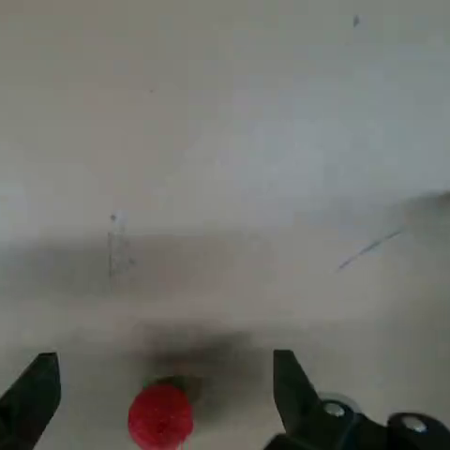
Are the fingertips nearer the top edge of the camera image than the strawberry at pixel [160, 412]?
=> Yes.
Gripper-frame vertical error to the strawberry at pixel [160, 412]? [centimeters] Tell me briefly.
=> The gripper should go 3 cm down.
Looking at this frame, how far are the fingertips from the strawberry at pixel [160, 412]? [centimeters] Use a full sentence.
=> The straight-line distance between the gripper tips and the strawberry at pixel [160, 412] is 3 cm.
